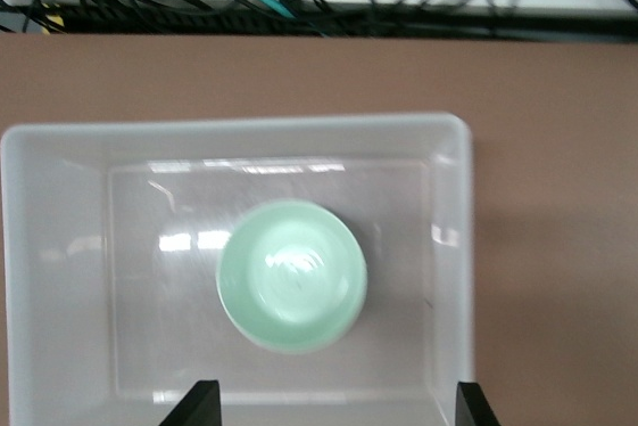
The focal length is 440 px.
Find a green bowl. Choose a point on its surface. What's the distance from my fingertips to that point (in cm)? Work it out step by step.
Where the fingertips would meet: pixel (337, 412), depth ~ 16.4 cm
Green bowl: pixel (291, 269), depth ~ 39.7 cm
Forward = object depth - fingertip depth = 39.7 - 16.4 = 23.3 cm
Right of the fingertips ~ -5.6 cm
Down from the fingertips ~ -4.1 cm
Distance = sqrt(forward**2 + right**2 + down**2) = sqrt(23.3**2 + (-5.6)**2 + (-4.1)**2) = 24.3 cm
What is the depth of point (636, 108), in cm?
38.9
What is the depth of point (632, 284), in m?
0.391
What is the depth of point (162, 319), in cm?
40.0
